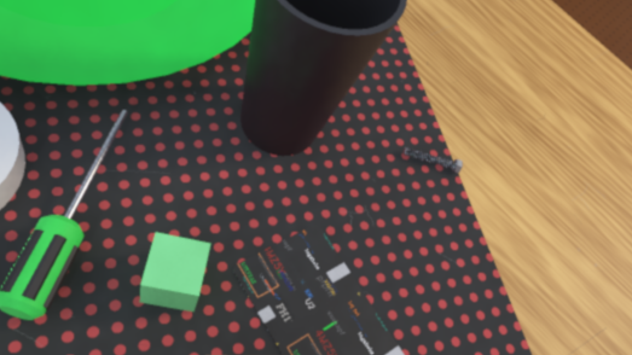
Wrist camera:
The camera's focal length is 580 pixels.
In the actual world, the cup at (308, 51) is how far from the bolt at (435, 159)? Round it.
14 centimeters
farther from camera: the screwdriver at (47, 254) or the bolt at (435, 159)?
the bolt
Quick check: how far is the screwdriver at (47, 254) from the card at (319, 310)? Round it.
13 centimeters
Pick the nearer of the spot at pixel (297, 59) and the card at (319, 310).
the spot at pixel (297, 59)
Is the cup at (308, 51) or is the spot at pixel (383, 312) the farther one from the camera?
the spot at pixel (383, 312)
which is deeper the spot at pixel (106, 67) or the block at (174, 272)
the spot at pixel (106, 67)
